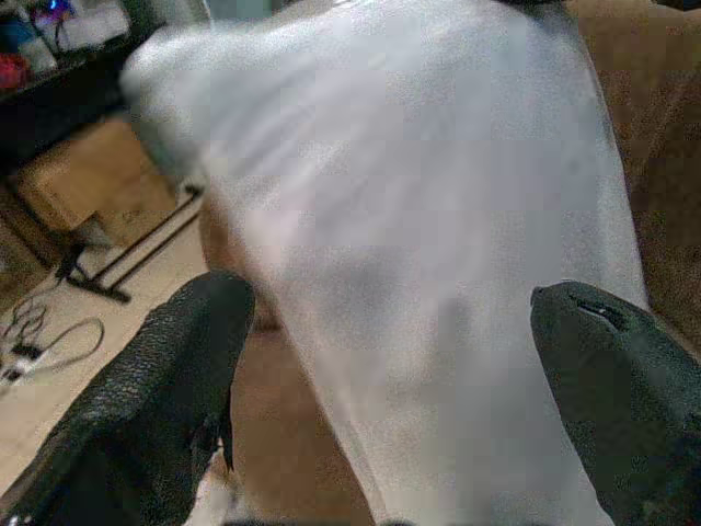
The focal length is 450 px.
Camera-to-point [433, 317] range?
0.19 meters
Does the camera see point [192, 462] at a greater distance than point [648, 88]? (yes/no)
No
How far does point [296, 442] lie from the point of view of this shot?
0.55 meters
Estimate how far point [571, 407] lies from point [633, 315] in the physical scene.
0.02 meters
How far from the camera would you say point [633, 315] is?
0.08 meters
